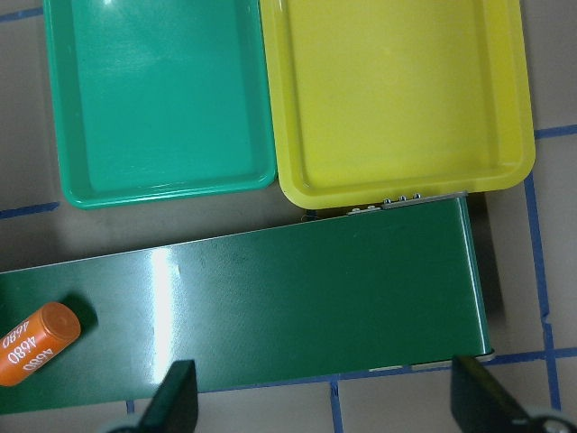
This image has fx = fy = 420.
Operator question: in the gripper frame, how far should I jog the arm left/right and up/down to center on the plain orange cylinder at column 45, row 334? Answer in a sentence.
You'd move 25.1 centimeters left and 8.4 centimeters down.

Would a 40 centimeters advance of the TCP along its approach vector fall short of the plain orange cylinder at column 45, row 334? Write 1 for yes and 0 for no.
0

